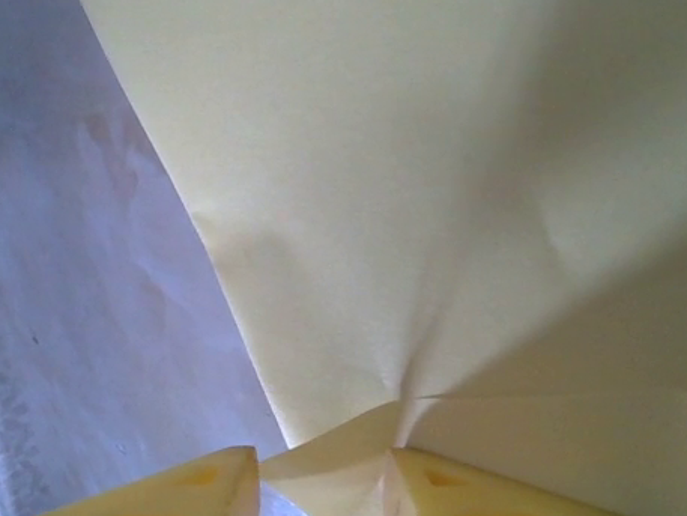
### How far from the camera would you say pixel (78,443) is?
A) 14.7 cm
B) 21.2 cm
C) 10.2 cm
B) 21.2 cm

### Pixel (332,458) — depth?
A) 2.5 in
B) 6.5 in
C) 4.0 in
C) 4.0 in

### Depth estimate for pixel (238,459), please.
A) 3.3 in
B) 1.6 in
A) 3.3 in

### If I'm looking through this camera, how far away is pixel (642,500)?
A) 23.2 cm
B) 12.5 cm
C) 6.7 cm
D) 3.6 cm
C) 6.7 cm

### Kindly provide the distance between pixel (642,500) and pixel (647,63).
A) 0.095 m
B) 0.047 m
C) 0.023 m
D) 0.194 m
B) 0.047 m

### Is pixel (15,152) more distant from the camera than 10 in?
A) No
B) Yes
A) No

